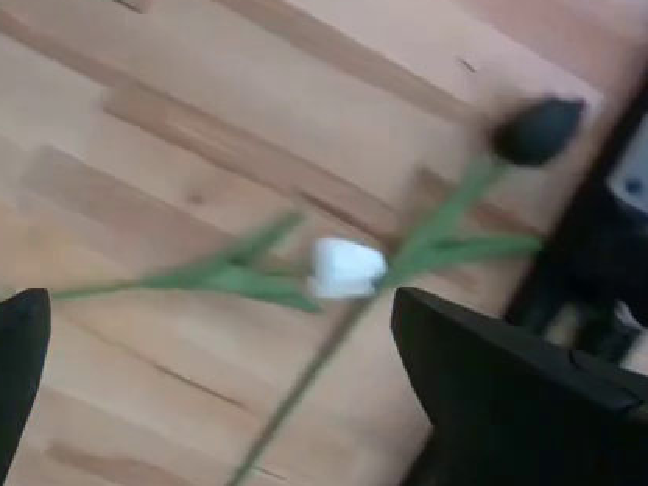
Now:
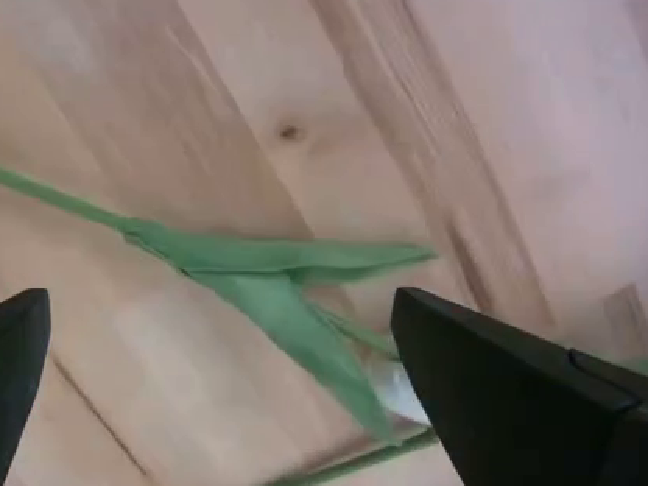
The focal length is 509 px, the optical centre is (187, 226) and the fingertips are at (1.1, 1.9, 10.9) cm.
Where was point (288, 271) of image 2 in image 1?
[234, 261]
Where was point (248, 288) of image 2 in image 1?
[223, 278]
